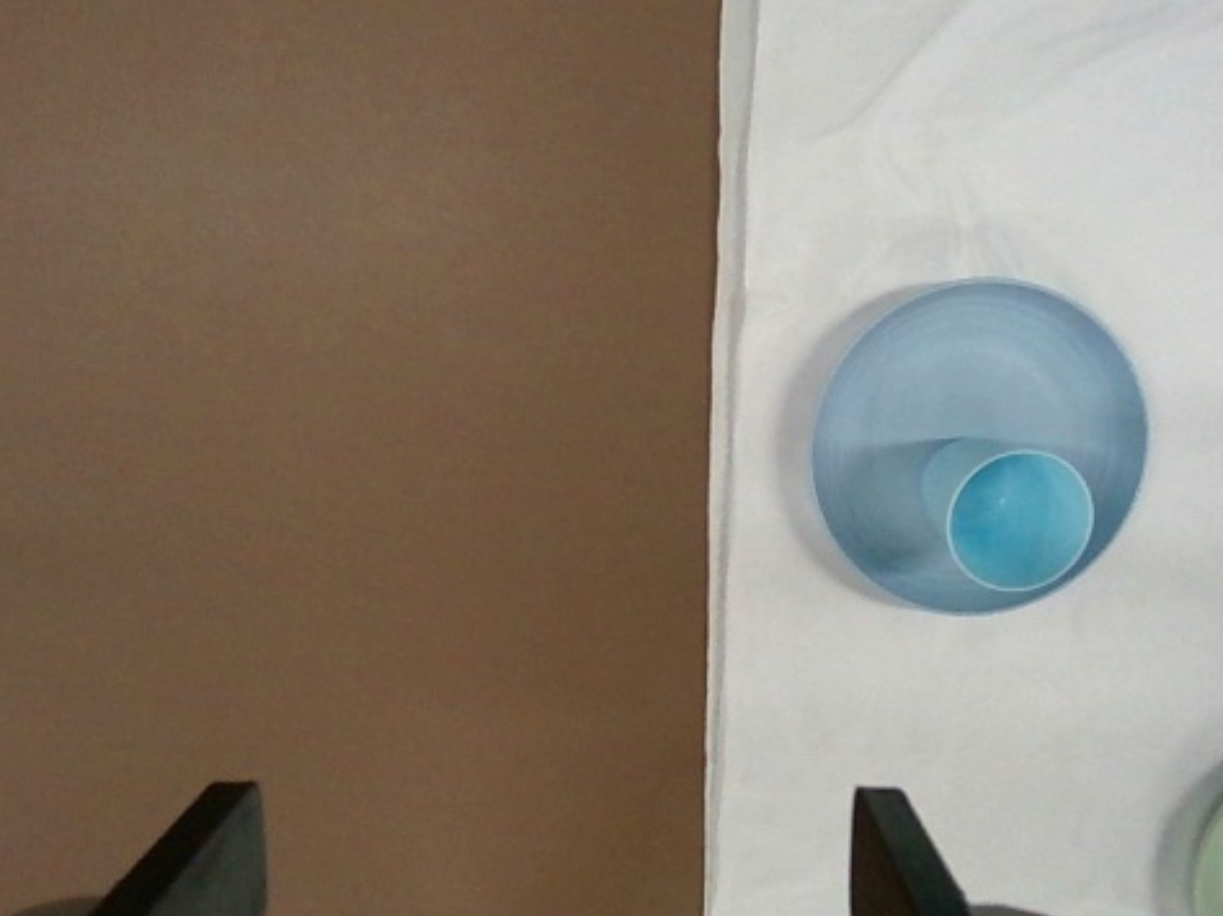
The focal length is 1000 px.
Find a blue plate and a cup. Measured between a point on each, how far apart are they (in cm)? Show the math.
Blue plate: at (986, 359), depth ≈ 58.4 cm
Cup: at (1010, 507), depth ≈ 55.9 cm
Difference in the image plane ≈ 8.5 cm
Depth difference = 58.4 − 55.9 = 2.5 cm
Straight-line distance = √(difference in the image plane² + depth difference²) = √(8.5² + 2.5²) = 8.9 cm
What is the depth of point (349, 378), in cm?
59.4
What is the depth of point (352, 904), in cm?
65.3
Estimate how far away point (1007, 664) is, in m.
0.622
